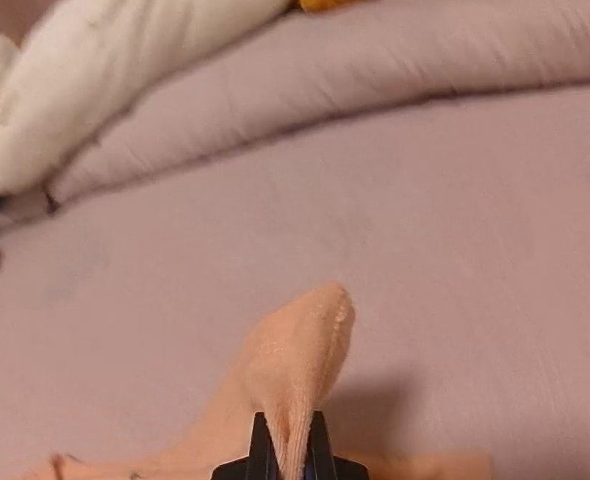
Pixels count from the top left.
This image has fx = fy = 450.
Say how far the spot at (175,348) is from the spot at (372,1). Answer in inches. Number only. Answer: 18.3
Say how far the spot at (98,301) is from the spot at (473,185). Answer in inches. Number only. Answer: 11.7
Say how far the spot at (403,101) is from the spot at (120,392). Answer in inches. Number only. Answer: 12.5
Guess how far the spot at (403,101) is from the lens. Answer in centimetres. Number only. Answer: 37.4
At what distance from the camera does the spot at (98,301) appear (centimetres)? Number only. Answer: 34.6
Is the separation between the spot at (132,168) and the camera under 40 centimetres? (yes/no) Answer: no
